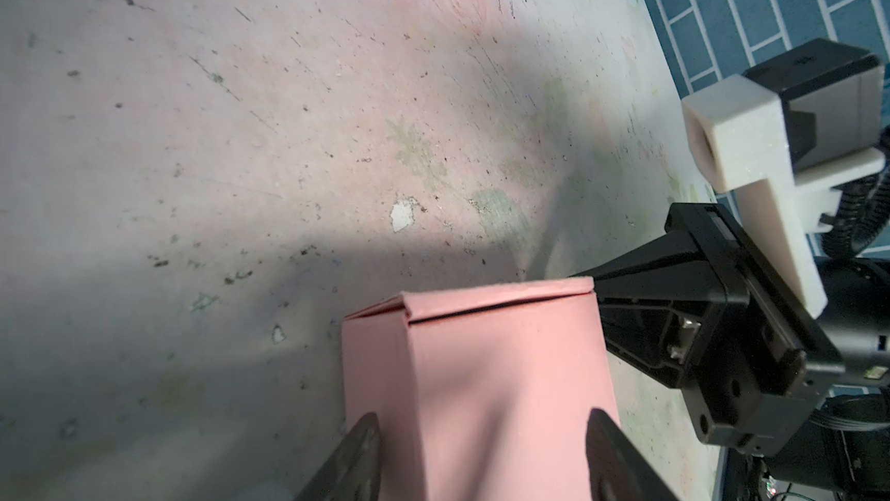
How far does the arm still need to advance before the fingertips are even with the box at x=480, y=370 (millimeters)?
14 mm
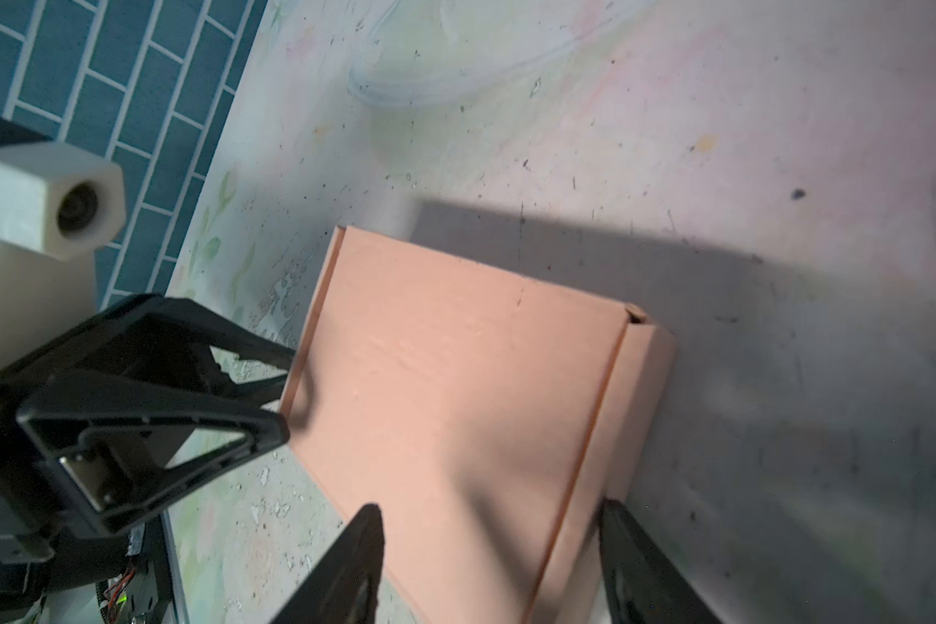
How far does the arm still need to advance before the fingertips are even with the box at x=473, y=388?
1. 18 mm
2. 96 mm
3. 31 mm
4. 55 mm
3. 31 mm
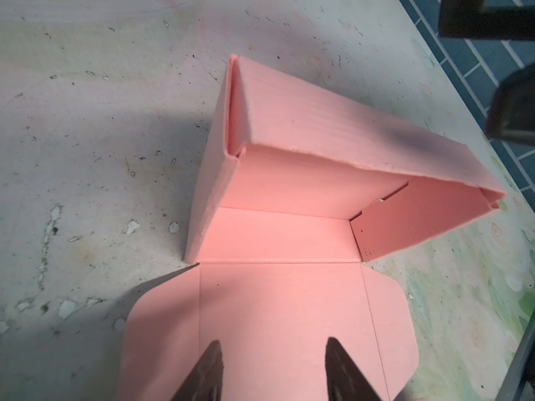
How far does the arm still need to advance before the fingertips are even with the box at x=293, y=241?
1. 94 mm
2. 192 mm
1. 94 mm
